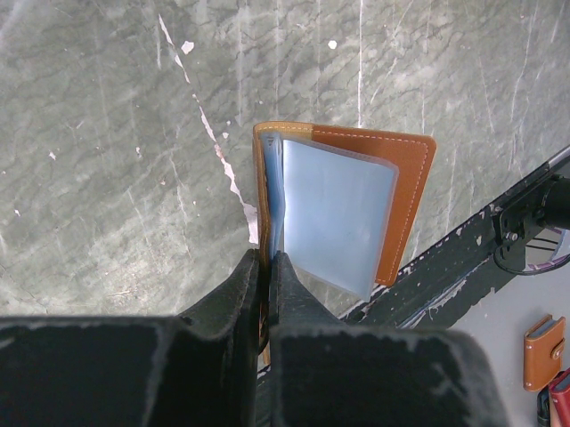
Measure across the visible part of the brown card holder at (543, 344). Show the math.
Real span: about 11.4 cm
Opposite edges: (541, 388), (545, 316)
Span in pixels = sqrt((545 - 541)^2 + (388 - 316)^2) = 72 px
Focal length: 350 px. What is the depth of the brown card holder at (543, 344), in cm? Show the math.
Depth = focal length * real span / span in pixels = 350 * 11.4 / 72 = 55.4 cm
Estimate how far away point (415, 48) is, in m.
0.31
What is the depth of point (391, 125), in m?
0.31
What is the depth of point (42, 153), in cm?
19.9
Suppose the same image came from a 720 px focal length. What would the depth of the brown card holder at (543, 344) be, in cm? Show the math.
Depth = focal length * real span / span in pixels = 720 * 11.4 / 72 = 114.0 cm
